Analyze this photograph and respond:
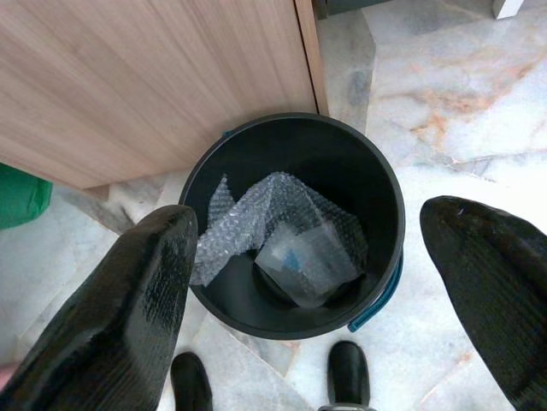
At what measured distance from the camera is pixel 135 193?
0.834 m

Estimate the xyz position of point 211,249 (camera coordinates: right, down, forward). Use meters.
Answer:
(-0.080, 0.064, 0.461)

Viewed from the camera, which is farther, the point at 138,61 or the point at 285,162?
the point at 285,162

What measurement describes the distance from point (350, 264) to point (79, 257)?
25.18 inches

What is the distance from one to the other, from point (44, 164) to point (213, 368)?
0.499 meters

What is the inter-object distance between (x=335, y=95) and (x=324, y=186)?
278 millimetres

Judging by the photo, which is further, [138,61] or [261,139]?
[261,139]

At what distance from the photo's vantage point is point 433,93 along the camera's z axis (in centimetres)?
73.3

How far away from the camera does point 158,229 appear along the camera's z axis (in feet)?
0.250

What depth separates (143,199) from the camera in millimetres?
824

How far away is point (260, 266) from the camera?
2.270 feet

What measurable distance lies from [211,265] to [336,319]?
0.175 m

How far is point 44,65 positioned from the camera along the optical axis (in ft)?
1.315

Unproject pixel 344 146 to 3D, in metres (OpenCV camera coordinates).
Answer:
(0.098, -0.075, 0.476)

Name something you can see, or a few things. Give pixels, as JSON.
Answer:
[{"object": "bin", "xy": [291, 145]}]

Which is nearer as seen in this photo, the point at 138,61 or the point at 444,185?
the point at 138,61

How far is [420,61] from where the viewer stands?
75.9 centimetres

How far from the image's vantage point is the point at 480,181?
66.7cm
